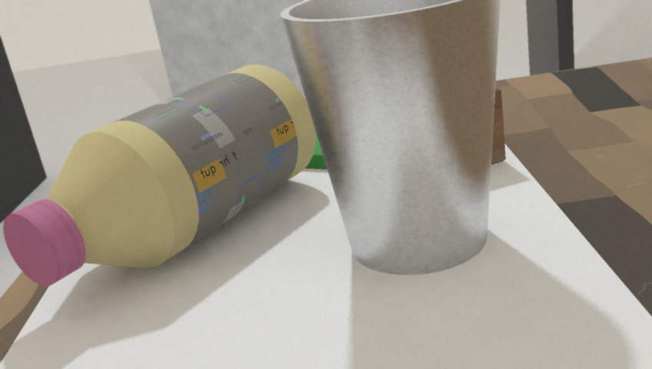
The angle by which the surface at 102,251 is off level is 62 degrees.
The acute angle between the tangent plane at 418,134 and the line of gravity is 7 degrees.
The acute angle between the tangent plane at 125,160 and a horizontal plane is 48 degrees.
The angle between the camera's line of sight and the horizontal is 22 degrees.
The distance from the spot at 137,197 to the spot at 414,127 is 4 inches.
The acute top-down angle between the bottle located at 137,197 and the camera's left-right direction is 56 degrees.
